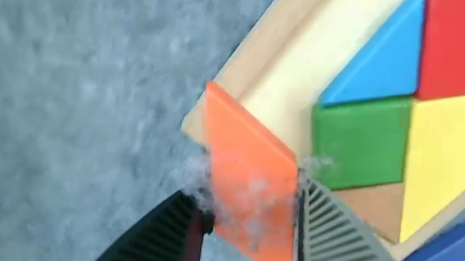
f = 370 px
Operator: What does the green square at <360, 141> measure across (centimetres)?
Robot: Approximately 3.5 centimetres.
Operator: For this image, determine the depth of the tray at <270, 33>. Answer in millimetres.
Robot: Approximately 122 millimetres.
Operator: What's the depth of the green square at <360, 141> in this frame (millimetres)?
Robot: Approximately 139 millimetres.
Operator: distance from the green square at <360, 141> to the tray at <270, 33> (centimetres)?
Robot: Approximately 5.3 centimetres.
